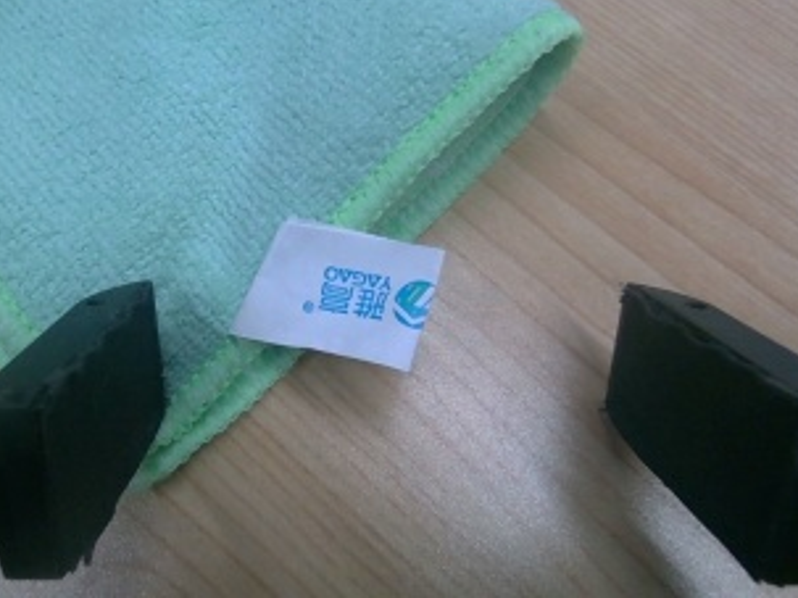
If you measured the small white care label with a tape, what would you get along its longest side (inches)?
1.1 in

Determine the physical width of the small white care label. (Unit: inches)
0.8 in

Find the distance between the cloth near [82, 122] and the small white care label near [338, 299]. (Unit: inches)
2.2 in

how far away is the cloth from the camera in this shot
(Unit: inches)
4.0 in

